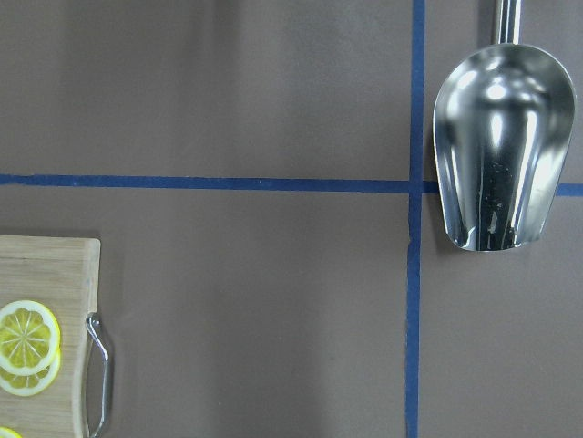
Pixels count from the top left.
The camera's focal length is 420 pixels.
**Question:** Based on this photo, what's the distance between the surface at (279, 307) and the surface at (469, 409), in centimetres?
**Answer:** 16.6 cm

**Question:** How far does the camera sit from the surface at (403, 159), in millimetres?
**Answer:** 341 mm

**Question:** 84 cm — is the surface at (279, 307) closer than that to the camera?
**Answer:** Yes

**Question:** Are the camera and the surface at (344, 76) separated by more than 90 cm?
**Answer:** No

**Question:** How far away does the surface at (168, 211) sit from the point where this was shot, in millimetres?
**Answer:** 356 mm

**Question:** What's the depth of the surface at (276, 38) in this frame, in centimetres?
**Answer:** 35.6 cm

